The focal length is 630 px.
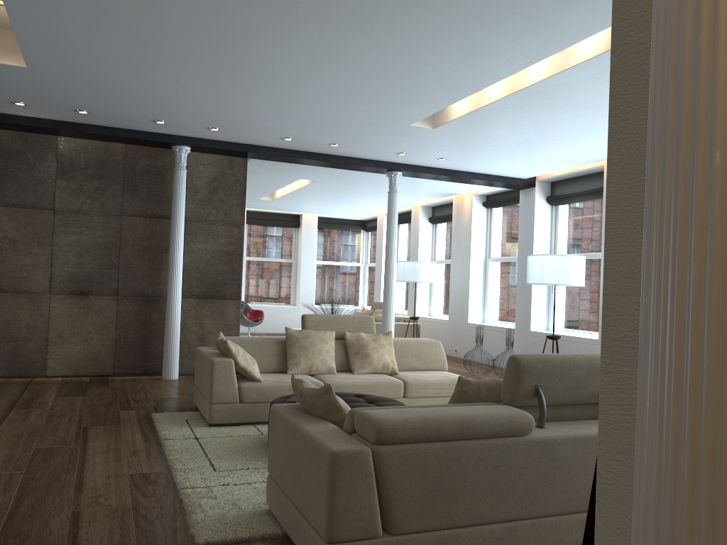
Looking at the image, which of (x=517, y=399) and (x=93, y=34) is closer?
(x=517, y=399)

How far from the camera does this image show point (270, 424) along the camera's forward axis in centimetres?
337

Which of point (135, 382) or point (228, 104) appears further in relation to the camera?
point (135, 382)

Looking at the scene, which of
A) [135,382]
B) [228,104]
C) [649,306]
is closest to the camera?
[649,306]

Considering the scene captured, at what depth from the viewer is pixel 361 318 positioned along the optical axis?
21.5 ft

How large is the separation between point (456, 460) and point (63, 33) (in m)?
4.09

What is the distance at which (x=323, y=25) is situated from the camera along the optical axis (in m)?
4.26

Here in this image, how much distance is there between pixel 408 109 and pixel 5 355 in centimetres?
541

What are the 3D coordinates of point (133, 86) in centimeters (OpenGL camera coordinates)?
(-212, 171, -580)

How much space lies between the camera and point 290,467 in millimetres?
2989

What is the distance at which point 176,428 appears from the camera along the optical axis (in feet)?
16.9

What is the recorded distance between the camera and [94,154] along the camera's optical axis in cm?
772

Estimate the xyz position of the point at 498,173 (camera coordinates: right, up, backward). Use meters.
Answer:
(1.99, 1.46, -9.30)

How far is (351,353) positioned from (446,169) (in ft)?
12.8

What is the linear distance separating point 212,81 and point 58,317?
3.79m

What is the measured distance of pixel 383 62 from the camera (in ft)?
16.1

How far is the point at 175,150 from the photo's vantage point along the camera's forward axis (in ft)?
25.7

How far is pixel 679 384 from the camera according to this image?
34.5 inches

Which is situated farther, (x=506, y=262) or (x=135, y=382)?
(x=506, y=262)

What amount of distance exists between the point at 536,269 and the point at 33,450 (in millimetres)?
5629

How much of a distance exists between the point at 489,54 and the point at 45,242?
18.6 feet

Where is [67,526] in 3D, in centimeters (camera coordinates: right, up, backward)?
(-146, -125, -311)

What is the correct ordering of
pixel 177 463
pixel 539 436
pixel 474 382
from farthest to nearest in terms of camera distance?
pixel 177 463 > pixel 474 382 > pixel 539 436
